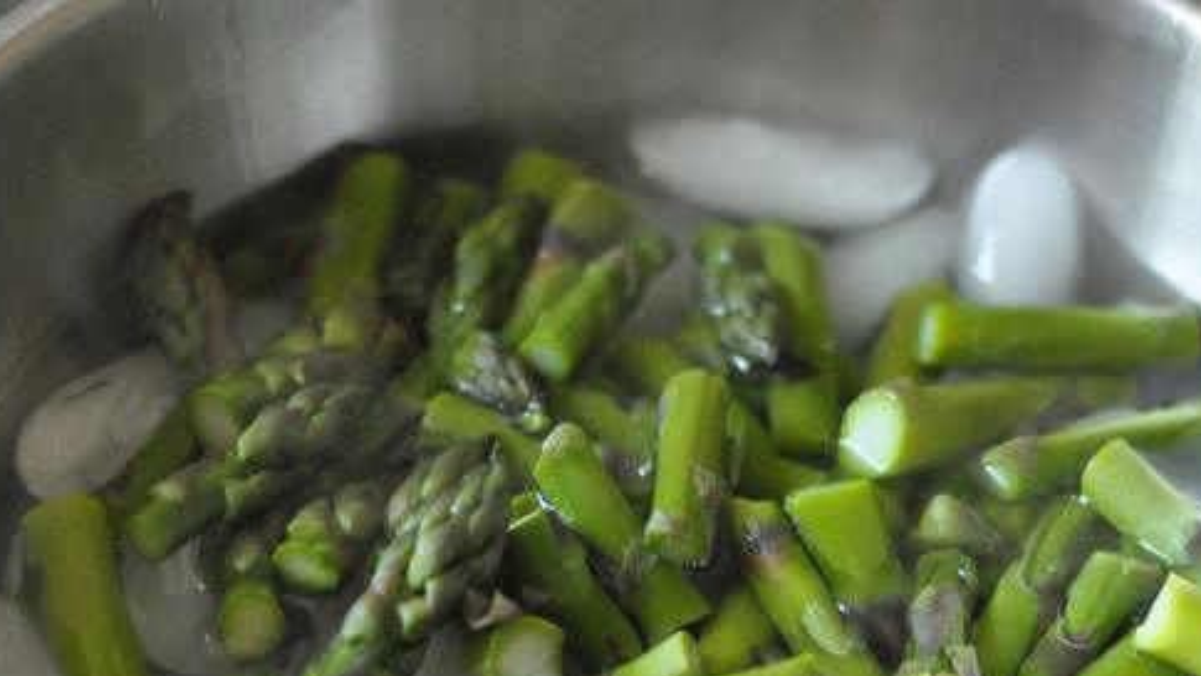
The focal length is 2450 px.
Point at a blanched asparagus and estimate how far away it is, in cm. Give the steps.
Position in the image: (1058, 338)
Edges: (919, 338), (1199, 338)
Size in pixels = 1199 - 919 = 280 px
True size ~ 4.4 cm
Depth = focal length * true size / size in pixels = 2450 * 4.4 / 280 = 38.5 cm
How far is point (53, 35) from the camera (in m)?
0.344
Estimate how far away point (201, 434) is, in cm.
35.0
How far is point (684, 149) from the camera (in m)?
0.411
